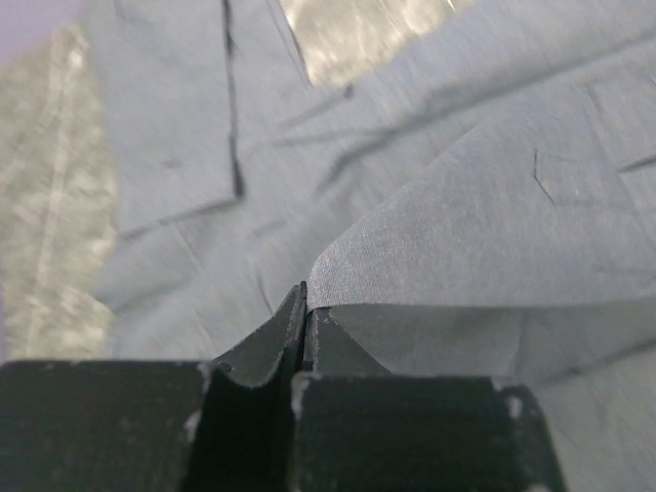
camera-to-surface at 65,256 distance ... 36.3 cm
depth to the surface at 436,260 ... 18.5 cm
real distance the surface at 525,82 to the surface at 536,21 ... 3.9 cm
